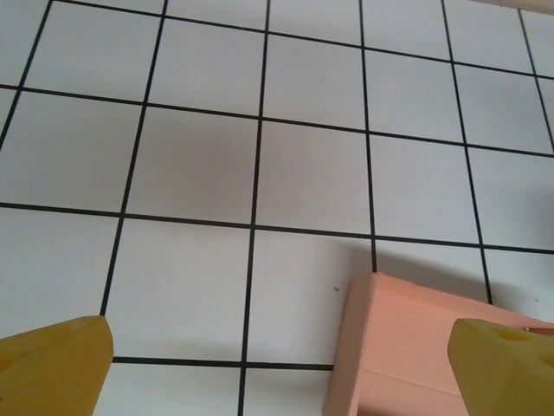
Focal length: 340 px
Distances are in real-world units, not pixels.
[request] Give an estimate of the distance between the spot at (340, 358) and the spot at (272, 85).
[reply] 0.238 meters
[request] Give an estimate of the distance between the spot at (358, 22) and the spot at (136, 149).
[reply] 0.264 meters
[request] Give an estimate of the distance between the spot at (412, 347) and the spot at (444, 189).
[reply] 0.142 meters
